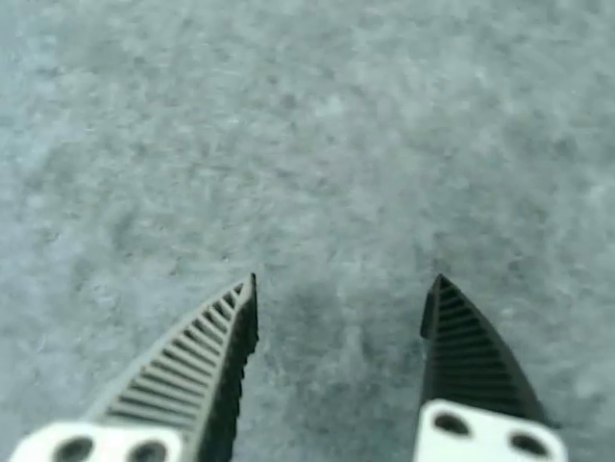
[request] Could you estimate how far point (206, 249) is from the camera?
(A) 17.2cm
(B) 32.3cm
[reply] (A) 17.2cm
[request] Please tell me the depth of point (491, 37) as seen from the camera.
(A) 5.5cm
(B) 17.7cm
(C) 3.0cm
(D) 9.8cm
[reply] (B) 17.7cm
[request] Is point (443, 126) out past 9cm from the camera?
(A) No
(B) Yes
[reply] (B) Yes
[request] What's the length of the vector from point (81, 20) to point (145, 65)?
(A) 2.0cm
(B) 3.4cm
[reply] (B) 3.4cm
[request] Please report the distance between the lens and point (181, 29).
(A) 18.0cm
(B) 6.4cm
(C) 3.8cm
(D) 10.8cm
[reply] (A) 18.0cm
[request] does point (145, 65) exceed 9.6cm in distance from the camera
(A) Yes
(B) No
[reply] (A) Yes
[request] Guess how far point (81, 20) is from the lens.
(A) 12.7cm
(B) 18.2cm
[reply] (B) 18.2cm
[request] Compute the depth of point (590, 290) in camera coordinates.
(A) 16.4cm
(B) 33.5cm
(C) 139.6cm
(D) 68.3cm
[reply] (A) 16.4cm
